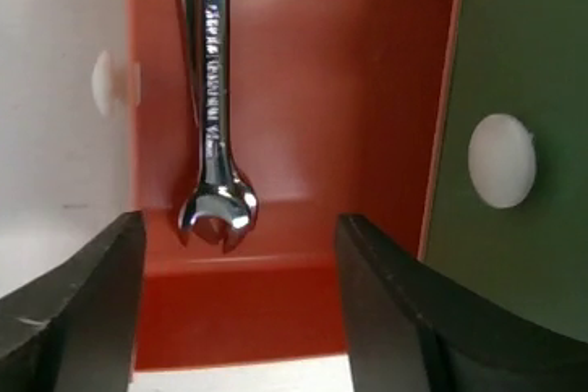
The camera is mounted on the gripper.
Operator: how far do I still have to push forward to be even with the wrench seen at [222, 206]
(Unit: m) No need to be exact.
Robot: 0.06 m.
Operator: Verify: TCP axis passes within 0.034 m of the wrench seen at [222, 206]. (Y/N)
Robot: N.
